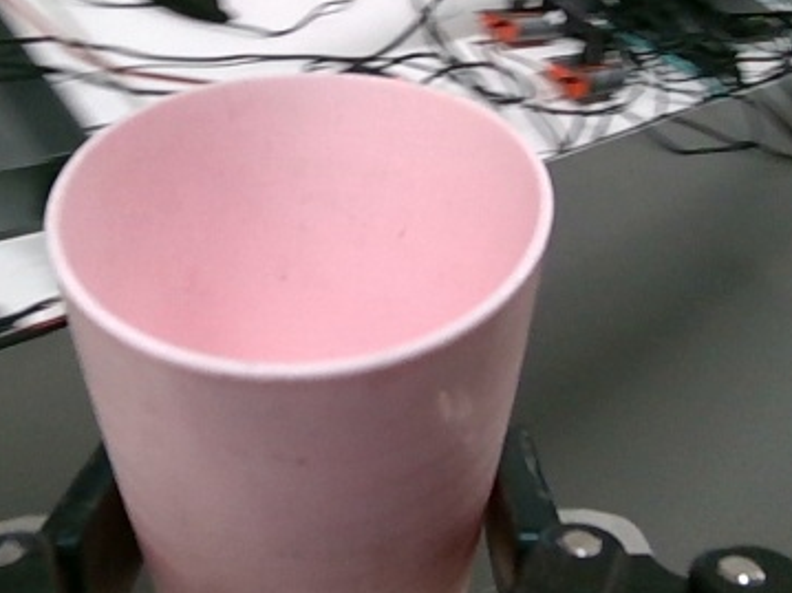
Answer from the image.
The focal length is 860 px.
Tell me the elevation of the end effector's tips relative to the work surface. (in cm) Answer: Roughly 25.3 centimeters.
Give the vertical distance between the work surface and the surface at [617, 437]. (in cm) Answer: Roughly 0.0 centimeters.
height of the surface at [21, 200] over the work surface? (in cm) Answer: Roughly 2.9 centimeters.
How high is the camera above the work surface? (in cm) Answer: Roughly 39.6 centimeters.
